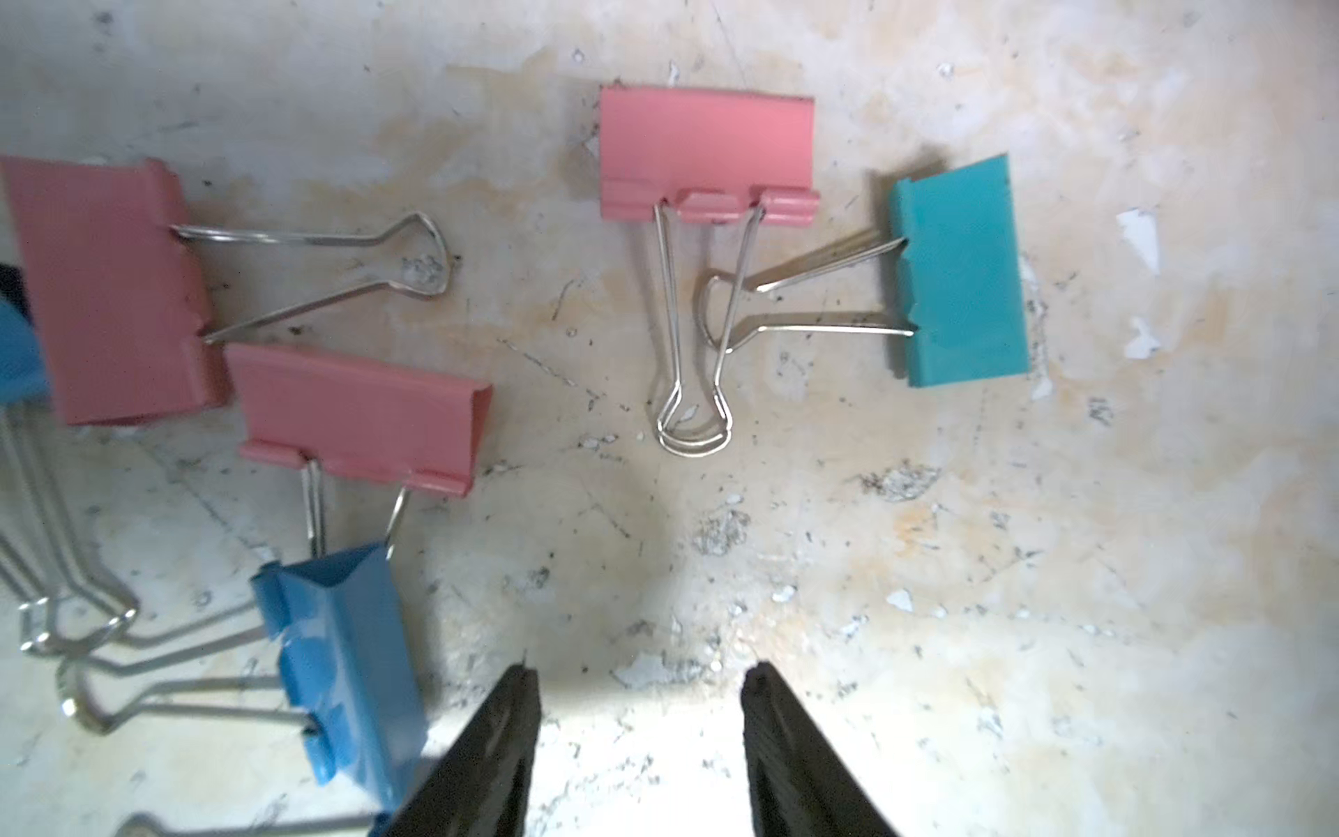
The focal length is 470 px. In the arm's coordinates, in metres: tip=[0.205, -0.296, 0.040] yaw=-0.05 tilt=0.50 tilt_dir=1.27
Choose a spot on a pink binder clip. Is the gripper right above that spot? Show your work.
Pink binder clip: pixel (708, 155)
Where the gripper would land: (635, 624)
Error right in the picture: about 0.015 m
Error up in the picture: about 0.107 m
Picture right, in the arm's axes = (cos(yaw), sin(yaw)) = (cos(-0.05), sin(-0.05)) = (0.999, -0.050)
Picture up, in the arm's axes = (-sin(yaw), cos(yaw)) = (0.050, 0.999)
Move = error right * picture right + error up * picture up = 0.015 * (0.999, -0.050) + 0.107 * (0.050, 0.999) = (0.020, 0.106) m
Goal = tip + move = (0.205, -0.296) + (0.020, 0.106) = (0.225, -0.190) m
Distance to move = sqrt(0.020^2 + 0.106^2) = 0.108 m
Lined up (within 0.02 m)? 0.108 >= 0.02, so no
